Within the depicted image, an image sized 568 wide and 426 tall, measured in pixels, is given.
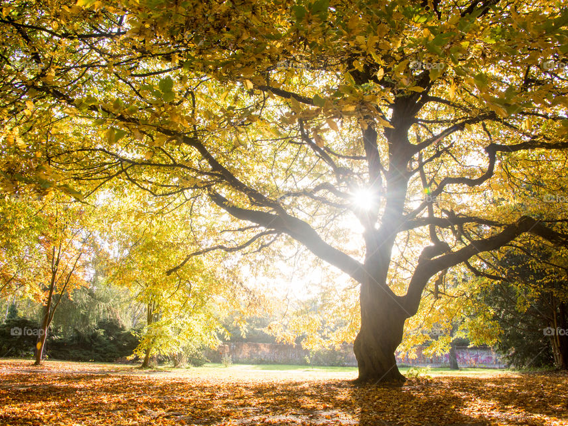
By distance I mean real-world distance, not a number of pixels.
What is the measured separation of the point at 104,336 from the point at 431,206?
22381 mm

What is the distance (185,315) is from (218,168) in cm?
983

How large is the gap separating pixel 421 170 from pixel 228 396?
6.82m

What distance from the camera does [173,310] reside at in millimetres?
12457

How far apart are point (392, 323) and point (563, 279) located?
7.64 meters

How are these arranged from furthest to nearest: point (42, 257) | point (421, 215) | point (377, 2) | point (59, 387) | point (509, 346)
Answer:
point (509, 346), point (42, 257), point (421, 215), point (59, 387), point (377, 2)

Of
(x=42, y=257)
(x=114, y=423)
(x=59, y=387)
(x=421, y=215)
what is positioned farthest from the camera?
(x=42, y=257)

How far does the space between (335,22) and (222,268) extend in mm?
8570

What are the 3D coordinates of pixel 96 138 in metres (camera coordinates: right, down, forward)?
(-3.88, -1.55, 7.16)

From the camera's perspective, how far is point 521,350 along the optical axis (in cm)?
1759

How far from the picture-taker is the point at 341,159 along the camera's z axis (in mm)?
10101

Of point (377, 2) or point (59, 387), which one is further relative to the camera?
point (59, 387)

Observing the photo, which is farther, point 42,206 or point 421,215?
point 421,215

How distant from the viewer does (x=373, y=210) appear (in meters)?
8.12

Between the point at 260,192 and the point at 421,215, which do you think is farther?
the point at 421,215

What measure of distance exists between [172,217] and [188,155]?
3458 mm

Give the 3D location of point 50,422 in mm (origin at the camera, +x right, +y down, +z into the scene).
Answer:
(-2522, 2265, 3749)

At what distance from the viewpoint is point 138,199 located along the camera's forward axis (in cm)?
873

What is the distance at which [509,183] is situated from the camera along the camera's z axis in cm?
842

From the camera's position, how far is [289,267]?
34.7ft

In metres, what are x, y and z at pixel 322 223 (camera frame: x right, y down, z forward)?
(1.15, 0.33, 10.45)

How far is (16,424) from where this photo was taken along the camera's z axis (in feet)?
11.7

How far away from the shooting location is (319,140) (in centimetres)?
258
